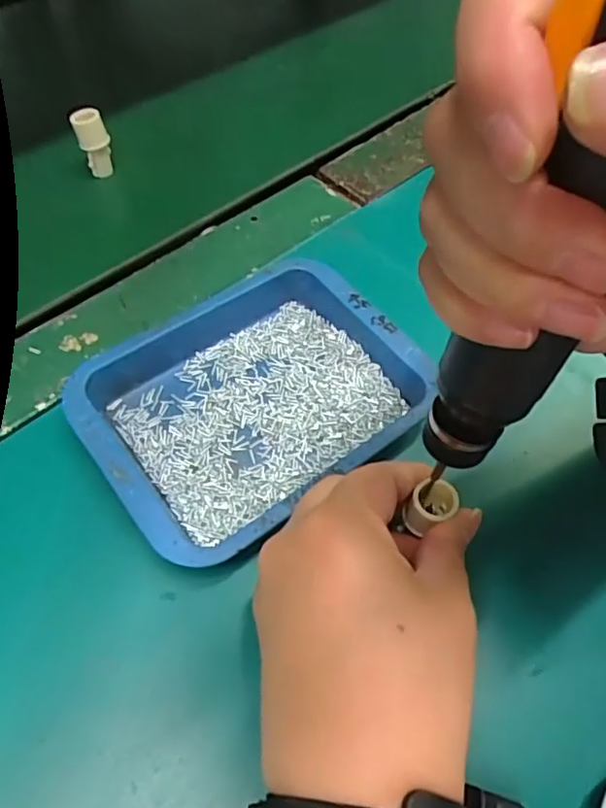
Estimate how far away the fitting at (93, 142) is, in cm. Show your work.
Edges: (80, 108), (109, 177)
Actual size ≈ 5.0 cm
Size in the image = √((109 - 80)² + (177 - 108)²) = 75 px
Focal length ≈ 580 px
Distance from the camera = focal length × actual size / size in the image = 580 × 5.0 / 75 = 38.7 cm
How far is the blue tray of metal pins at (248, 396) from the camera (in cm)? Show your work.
Edges: (114, 493), (382, 314)
Actual size ≈ 16.0 cm
Size in the image = √((382 - 114)² + (493 - 314)²) = 322 px
Distance from the camera = focal length × actual size / size in the image = 580 × 16.0 / 322 = 28.8 cm
